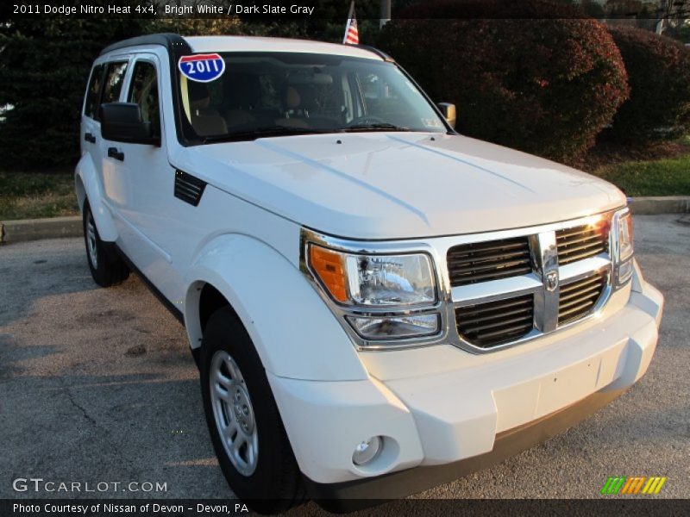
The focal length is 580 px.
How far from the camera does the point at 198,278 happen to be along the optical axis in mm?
2438

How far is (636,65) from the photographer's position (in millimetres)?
10820

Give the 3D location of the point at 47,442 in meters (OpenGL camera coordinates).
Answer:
(-1.47, -0.91, -2.88)

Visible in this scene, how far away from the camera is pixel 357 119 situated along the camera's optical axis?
3.47 metres

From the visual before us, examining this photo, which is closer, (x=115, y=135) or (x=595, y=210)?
(x=595, y=210)

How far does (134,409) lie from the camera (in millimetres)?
3186

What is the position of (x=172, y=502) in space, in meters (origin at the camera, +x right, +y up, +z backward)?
(-0.74, -1.04, -2.49)

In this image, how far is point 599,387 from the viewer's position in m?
2.23

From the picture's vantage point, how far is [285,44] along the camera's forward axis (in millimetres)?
3719

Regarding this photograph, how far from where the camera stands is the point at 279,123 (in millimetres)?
3203

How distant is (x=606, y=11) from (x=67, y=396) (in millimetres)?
22721

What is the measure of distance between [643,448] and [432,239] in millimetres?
1809

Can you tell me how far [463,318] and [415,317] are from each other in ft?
0.63

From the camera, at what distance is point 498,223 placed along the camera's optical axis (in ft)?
6.66

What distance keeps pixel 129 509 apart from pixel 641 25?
24.4 meters

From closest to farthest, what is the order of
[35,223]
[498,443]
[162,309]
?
[498,443], [162,309], [35,223]

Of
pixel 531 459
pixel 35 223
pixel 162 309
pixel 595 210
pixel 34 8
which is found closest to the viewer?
pixel 595 210

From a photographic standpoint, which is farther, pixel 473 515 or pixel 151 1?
pixel 151 1

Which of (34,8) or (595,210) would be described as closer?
(595,210)

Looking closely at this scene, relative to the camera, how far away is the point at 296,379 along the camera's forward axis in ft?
6.11

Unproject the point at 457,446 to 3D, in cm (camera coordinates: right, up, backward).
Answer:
(35, -59, -182)

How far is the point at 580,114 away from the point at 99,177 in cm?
745

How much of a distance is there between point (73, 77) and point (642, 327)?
9.70 metres
